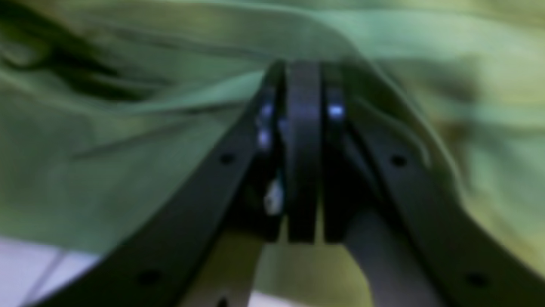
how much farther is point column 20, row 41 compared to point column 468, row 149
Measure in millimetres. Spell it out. Twenty-five millimetres
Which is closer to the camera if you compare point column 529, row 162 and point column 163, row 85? Point column 529, row 162
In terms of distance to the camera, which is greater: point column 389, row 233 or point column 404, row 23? Point column 404, row 23
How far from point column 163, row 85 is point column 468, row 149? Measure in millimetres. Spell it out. Ninety-six millimetres
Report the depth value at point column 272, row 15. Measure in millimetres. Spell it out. One hundred sixteen millimetres
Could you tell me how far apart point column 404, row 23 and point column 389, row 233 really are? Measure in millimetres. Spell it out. Sixty-three millimetres
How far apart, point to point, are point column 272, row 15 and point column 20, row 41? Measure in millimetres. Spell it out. Eighty-five millimetres
